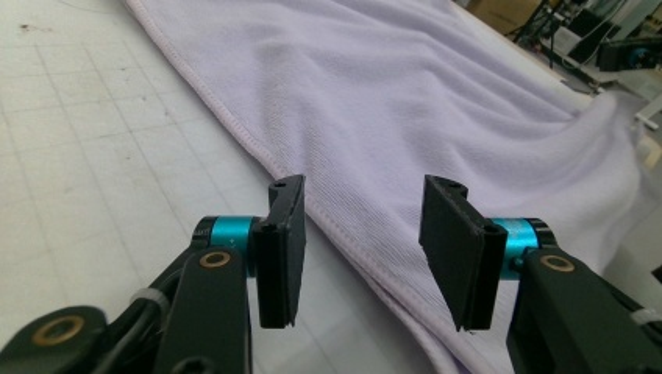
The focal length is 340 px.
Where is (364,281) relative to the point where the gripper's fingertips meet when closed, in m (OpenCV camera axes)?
(0.004, 0.030, 0.021)

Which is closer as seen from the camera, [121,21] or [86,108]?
[86,108]

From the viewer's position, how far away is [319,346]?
0.387 ft

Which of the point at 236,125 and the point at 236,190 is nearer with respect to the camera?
the point at 236,190

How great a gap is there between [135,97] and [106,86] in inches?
0.55

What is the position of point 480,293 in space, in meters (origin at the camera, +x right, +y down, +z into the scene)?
(0.032, 0.023, 0.072)

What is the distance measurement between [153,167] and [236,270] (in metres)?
0.100

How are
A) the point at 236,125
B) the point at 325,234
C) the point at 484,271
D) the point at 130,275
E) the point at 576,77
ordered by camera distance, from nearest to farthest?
the point at 484,271 → the point at 130,275 → the point at 325,234 → the point at 236,125 → the point at 576,77

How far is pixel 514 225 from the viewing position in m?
0.080

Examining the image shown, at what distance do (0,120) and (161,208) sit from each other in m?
0.074

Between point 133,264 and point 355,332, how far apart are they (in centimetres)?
8.2

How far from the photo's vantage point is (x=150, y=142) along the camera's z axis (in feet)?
0.497

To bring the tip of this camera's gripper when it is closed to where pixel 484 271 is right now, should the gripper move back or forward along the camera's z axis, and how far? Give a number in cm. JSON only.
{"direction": "back", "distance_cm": 4.1}

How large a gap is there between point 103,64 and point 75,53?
0.047 ft

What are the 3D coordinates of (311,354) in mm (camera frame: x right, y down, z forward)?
(-7, 58, 116)

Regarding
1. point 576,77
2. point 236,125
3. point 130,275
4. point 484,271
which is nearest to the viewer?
point 484,271

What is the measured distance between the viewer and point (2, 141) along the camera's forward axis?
0.129m

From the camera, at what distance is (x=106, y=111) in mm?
155

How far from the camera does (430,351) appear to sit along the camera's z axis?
119mm

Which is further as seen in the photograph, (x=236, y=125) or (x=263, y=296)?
(x=236, y=125)

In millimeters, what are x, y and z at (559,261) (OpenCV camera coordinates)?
(47, 15, 69)

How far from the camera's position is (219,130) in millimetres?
171

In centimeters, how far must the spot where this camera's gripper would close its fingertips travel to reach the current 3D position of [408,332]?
5.7

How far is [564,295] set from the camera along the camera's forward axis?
6.0 centimetres

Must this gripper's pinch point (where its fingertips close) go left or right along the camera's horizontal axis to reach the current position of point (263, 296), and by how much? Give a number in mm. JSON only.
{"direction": "left", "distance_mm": 24}

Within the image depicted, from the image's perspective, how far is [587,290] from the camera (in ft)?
0.199
